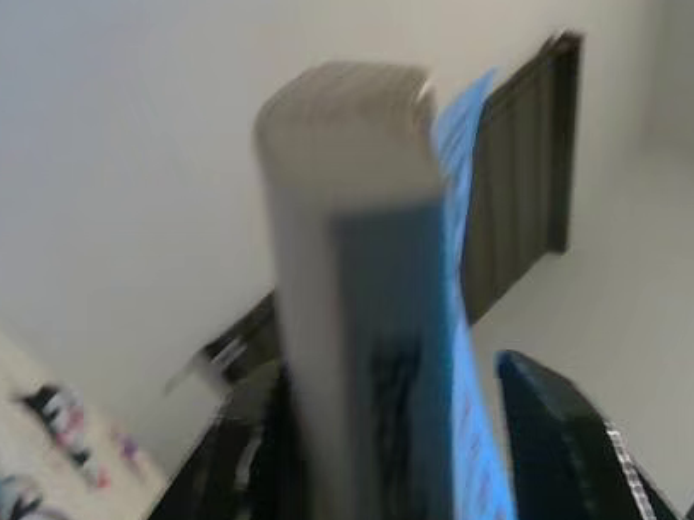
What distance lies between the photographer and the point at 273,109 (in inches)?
3.28

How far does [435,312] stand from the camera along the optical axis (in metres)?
0.073

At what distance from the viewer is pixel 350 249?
0.069 metres

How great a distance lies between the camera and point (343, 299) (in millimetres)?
71

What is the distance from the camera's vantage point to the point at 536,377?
95mm

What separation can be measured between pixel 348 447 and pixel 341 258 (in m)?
0.023

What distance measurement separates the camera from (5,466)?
0.824m

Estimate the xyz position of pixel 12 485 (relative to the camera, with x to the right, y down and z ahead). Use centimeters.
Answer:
(-39.4, 26.5, 80.2)

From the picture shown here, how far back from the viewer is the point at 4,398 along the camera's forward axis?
39.00 inches

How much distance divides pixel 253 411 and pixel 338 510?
16 millimetres

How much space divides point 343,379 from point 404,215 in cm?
1.9

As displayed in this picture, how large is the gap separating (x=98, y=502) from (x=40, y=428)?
5.41 inches

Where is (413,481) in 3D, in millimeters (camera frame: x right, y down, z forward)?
(8, 25, 79)

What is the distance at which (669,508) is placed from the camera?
0.251 feet

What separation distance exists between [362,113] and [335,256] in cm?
1.8

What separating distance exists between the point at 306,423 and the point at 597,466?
3.4 cm

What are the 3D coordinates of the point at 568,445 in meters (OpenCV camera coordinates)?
(0.025, 0.021, 0.080)

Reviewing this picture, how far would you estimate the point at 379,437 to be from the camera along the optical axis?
3.02 inches
